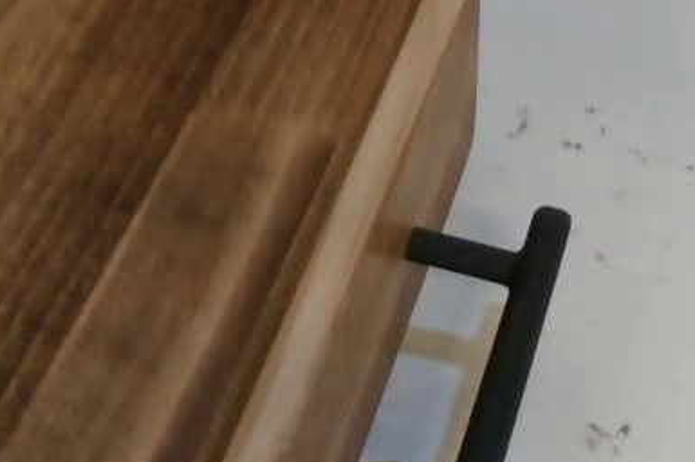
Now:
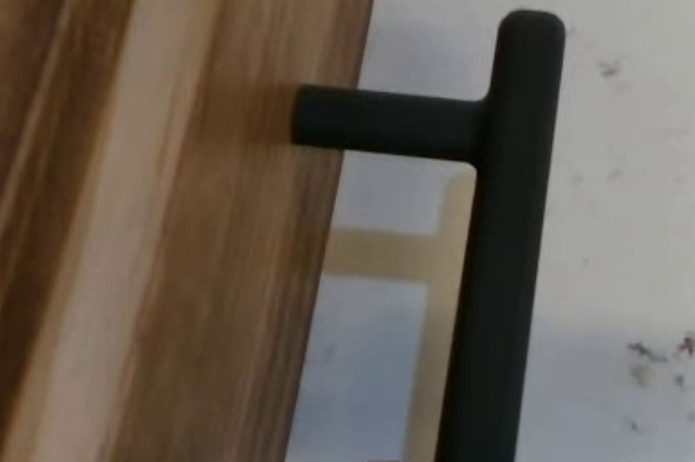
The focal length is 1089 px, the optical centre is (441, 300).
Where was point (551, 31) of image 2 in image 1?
[564, 221]
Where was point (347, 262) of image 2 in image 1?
[414, 346]
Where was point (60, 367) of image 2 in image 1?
[296, 333]
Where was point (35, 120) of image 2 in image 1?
[308, 214]
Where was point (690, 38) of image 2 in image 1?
[653, 245]
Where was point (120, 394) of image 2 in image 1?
[321, 352]
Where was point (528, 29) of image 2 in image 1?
[550, 218]
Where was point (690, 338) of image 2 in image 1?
[626, 426]
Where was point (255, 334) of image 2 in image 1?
[367, 362]
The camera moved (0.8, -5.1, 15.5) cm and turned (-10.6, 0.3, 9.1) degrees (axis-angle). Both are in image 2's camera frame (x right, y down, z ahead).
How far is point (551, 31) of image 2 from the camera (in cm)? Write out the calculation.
Same point in image 1: (564, 221)
Lens distortion: small
With the camera's turn undone = (564, 221) rotated by (10.6, -0.3, -9.1) degrees = (531, -5)
Parallax in y = -5 - 31 = -36 px
Pixels from centre = -5 - 300 = -305 px
Depth = (focal length * move down - pixels from centre * move ahead) / parallax = (1089 * (-5.1) - (-305) * 15.5) / (-36) = (-5553.9 - (-4727.5)) / (-36) = -826.4 / (-36) = 23.0 cm
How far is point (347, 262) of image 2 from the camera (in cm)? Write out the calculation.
Same point in image 1: (414, 346)
Lens distortion: small
With the camera's turn undone = (414, 346) rotated by (10.6, -0.3, -9.1) degrees = (400, 148)
Parallax in y = 148 - 262 = -114 px
Pixels from centre = 148 - 300 = -152 px
Depth = (focal length * move down - pixels from centre * move ahead) / parallax = (1089 * (-5.1) - (-152) * 15.5) / (-114) = (-5553.9 - (-2356)) / (-114) = -3197.9 / (-114) = 28.1 cm
